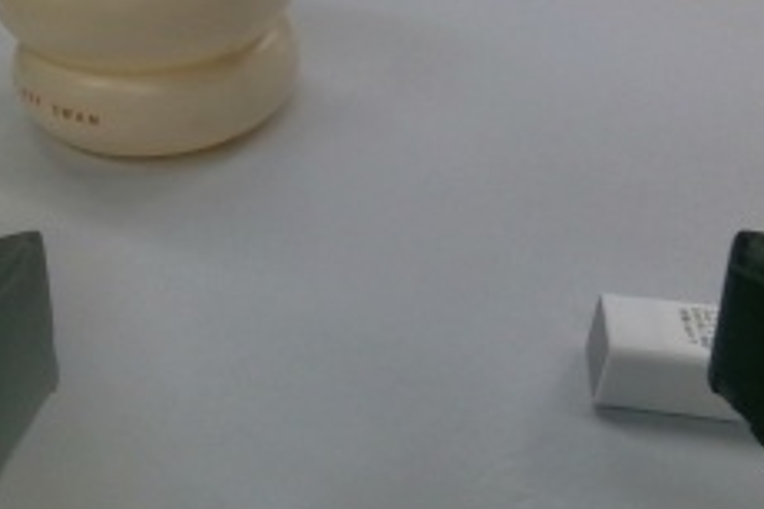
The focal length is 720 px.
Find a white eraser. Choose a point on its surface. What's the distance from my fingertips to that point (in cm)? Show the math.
Where the fingertips would meet: at (373, 252), depth ≈ 11.2 cm
White eraser: at (649, 335), depth ≈ 15.3 cm
Forward = object depth - fingertip depth = 15.3 - 11.2 = 4.1 cm
Right of the fingertips ≈ 6.3 cm
Down from the fingertips ≈ 2.0 cm
Total distance = sqrt(forward^2 + right^2 + down^2) = sqrt(4.1^2 + 6.3^2 + 2.0^2) = 7.8 cm
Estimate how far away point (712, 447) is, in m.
0.154
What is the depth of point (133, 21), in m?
0.208
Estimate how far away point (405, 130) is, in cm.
25.8
